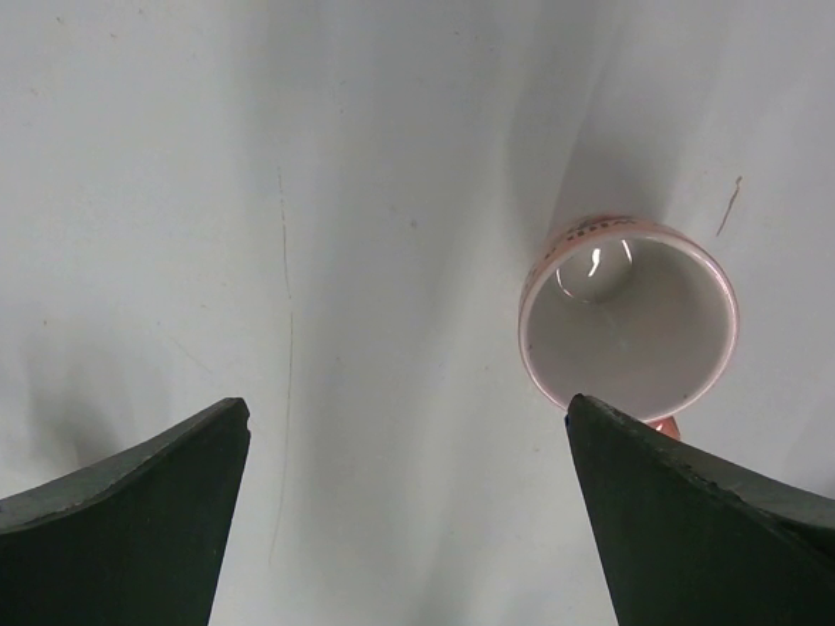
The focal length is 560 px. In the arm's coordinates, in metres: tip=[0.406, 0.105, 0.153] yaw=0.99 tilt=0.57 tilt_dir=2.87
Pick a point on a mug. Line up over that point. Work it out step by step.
Mug: at (629, 311)
Where the gripper would land: (461, 287)
Error right in the picture: about 0.075 m
Error up in the picture: about -0.001 m
Picture right, in the arm's axes = (cos(yaw), sin(yaw)) = (cos(0.99), sin(0.99)) = (0.549, 0.836)
Picture up, in the arm's axes = (-sin(yaw), cos(yaw)) = (-0.836, 0.549)
Move = error right * picture right + error up * picture up = 0.075 * (0.549, 0.836) + (-0.001) * (-0.836, 0.549) = (0.042, 0.062) m
Target = tip + move = (0.406, 0.105) + (0.042, 0.062) = (0.448, 0.167) m
Distance to move = sqrt(0.042^2 + 0.062^2) = 0.075 m
Lined up already (within 0.02 m)? 0.075 >= 0.02, so no
